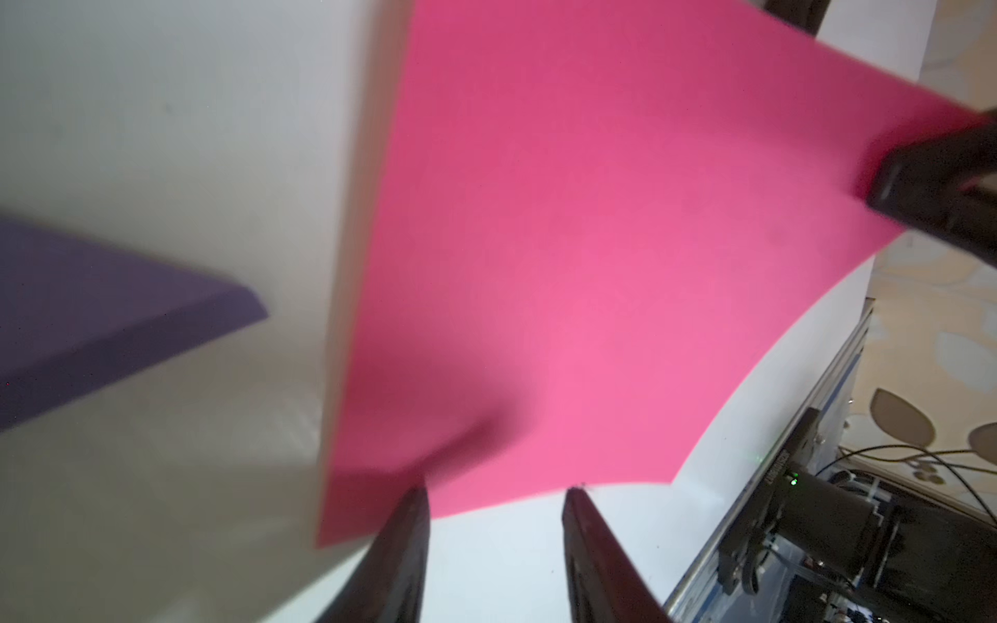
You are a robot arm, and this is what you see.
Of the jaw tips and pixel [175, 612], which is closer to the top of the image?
the jaw tips
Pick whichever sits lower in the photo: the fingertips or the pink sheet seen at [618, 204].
the fingertips
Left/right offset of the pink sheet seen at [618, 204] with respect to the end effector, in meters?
right 0.031 meters
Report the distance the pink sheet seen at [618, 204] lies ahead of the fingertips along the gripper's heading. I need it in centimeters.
around 3.0 centimeters
